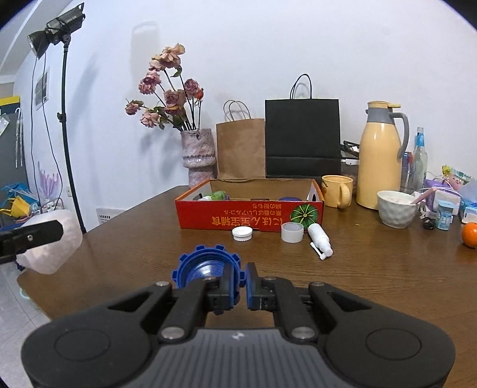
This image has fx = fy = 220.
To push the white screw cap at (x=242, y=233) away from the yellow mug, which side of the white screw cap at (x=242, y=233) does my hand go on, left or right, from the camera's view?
Right
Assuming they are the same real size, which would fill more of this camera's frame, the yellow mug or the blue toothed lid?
The blue toothed lid
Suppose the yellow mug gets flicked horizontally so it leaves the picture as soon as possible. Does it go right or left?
Right
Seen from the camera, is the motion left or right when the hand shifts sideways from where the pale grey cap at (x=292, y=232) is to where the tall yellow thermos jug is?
Right
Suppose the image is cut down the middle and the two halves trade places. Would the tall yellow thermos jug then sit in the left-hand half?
Yes
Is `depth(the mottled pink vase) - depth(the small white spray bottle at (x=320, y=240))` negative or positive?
Positive
